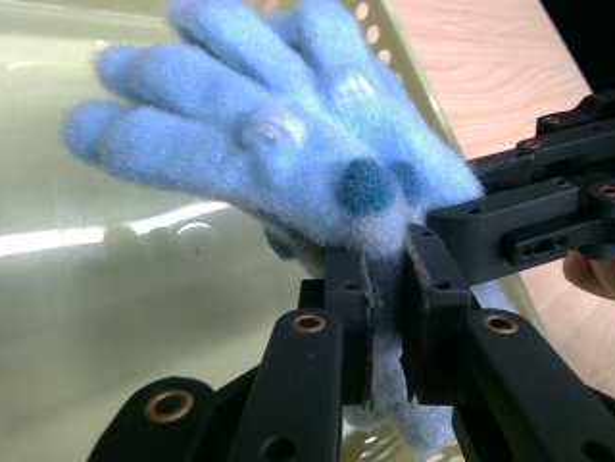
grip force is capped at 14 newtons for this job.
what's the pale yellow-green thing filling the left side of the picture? a plastic tray or basket
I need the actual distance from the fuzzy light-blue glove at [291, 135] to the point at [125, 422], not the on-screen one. 0.060 m or so.
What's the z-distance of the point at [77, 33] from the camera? Its depth is about 0.214 m.
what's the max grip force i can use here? 14 newtons
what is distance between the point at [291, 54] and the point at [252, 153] Close to 0.029 m.
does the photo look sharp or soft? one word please soft
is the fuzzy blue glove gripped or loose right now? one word gripped
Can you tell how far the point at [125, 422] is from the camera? That's 0.054 m.
